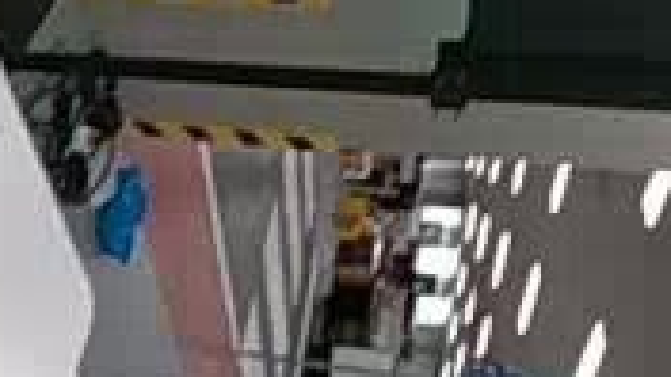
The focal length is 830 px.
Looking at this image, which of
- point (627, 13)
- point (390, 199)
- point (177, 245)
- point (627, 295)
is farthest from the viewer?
point (390, 199)

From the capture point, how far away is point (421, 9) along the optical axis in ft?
8.121

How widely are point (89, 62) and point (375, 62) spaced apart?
1.092 metres

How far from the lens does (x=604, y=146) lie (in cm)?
273.2

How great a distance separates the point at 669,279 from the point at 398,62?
348.9 centimetres

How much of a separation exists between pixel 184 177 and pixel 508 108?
6.151ft

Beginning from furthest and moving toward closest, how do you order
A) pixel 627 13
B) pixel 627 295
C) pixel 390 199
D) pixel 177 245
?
1. pixel 390 199
2. pixel 627 295
3. pixel 177 245
4. pixel 627 13

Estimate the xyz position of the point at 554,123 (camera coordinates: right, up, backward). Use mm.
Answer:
(677, 210, -2694)

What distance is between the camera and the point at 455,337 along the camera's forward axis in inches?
504.64

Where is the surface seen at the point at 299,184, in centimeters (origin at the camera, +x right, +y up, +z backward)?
(-37.9, 4.9, -817.2)

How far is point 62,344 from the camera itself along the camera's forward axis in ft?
2.676

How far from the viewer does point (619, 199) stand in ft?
21.832

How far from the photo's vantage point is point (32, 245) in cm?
72.5

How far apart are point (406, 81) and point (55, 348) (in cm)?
105.7

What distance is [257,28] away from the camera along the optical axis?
2583 millimetres

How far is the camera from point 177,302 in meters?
4.101

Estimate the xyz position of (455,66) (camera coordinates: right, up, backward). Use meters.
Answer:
(0.236, 0.249, -1.693)

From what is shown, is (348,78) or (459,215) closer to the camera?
(348,78)

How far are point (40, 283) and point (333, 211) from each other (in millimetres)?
10249

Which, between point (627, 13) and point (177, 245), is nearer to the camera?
point (627, 13)

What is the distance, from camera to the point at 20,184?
2.259 ft

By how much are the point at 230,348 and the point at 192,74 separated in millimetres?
4038
